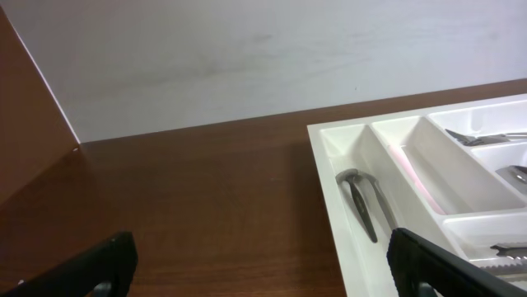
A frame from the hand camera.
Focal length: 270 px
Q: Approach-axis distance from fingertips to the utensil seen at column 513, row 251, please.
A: Something like 9.6 centimeters.
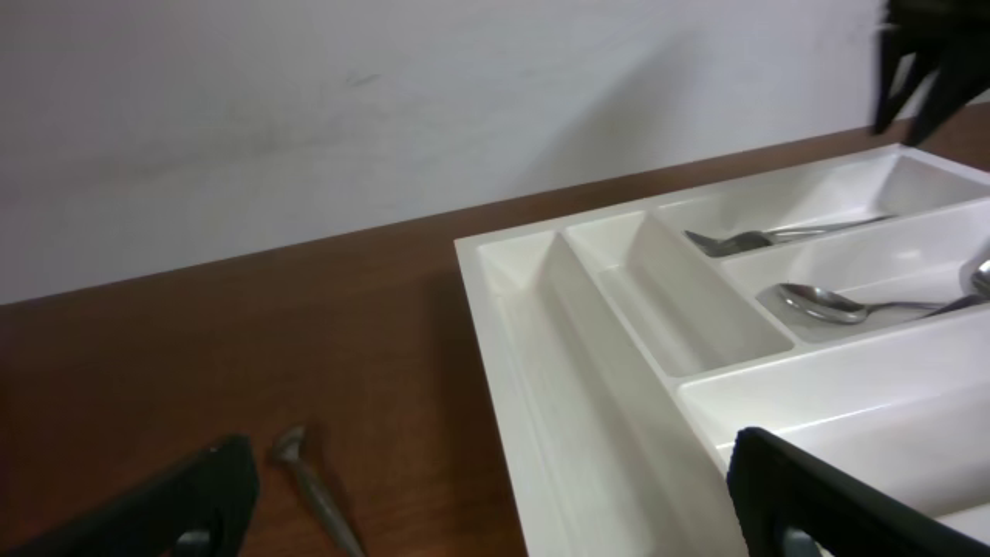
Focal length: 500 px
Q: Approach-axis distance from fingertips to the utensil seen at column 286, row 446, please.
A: Something like 17.1 centimeters.
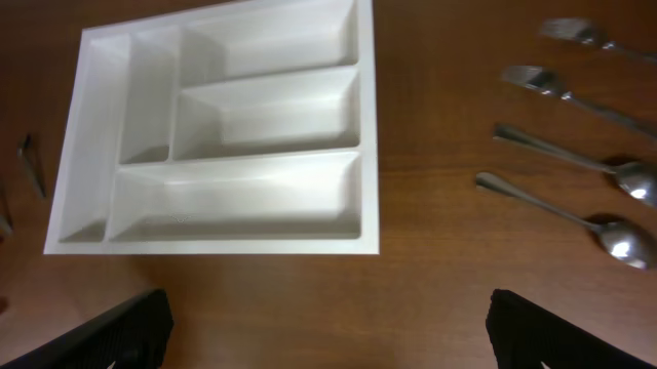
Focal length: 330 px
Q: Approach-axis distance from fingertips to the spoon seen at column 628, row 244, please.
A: Something like 20.4 centimeters.
